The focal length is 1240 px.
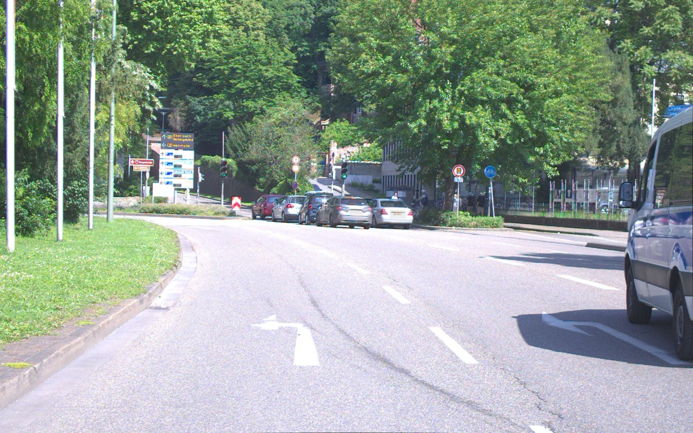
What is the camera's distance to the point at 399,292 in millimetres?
18791

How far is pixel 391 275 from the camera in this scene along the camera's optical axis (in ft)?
73.6

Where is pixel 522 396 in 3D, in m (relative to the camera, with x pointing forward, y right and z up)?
(9.35, 1.35, -1.39)

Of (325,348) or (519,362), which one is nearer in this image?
(519,362)

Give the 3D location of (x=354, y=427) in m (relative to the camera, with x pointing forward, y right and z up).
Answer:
(8.05, 0.07, -1.39)

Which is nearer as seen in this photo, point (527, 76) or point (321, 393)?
point (321, 393)

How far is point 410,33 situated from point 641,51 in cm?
1725

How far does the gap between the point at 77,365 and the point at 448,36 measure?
47.5 metres

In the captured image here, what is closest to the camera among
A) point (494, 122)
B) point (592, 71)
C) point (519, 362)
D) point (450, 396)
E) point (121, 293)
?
point (450, 396)

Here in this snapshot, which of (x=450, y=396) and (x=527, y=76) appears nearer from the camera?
(x=450, y=396)

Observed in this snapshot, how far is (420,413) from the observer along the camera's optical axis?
8.65 metres

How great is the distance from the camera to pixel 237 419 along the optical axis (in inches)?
331

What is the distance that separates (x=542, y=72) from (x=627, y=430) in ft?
178

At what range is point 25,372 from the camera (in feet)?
31.4

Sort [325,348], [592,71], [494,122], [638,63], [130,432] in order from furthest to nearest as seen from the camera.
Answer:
[638,63], [592,71], [494,122], [325,348], [130,432]

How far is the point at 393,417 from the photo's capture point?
8.49 metres

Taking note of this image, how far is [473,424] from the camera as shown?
27.0 ft

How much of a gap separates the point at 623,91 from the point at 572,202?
776 centimetres

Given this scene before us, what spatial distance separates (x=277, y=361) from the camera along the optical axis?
1111 cm

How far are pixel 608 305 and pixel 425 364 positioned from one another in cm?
660

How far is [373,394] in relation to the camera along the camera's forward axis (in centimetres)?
940

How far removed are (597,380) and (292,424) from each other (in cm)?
307

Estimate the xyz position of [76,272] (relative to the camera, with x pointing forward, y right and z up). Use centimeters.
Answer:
(1902, -412, -92)
